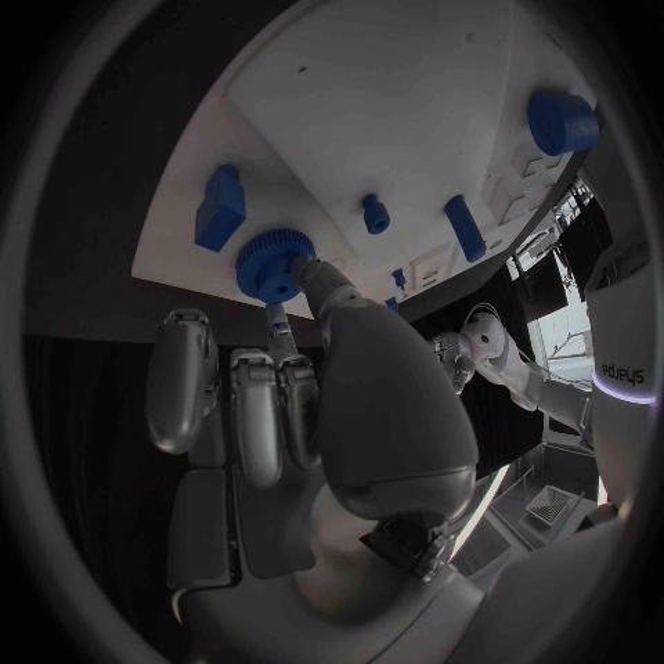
### How far away does the surface at column 291, row 208 sit from the point where this was shot? A rough figure will do.
approximately 0.10 m

### distance from camera to the surface at column 179, row 226? A rough figure will do.
approximately 0.07 m

### the depth at the surface at column 230, row 289? A rough figure will do.
approximately 0.14 m

